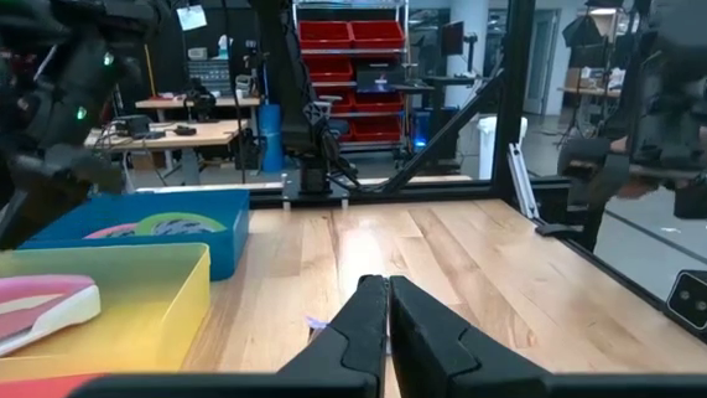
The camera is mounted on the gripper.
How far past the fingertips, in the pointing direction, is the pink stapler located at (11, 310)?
213 mm.
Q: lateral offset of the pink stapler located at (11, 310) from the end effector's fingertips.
Left 318 mm.
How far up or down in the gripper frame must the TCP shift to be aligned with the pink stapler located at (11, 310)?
Down 138 mm.
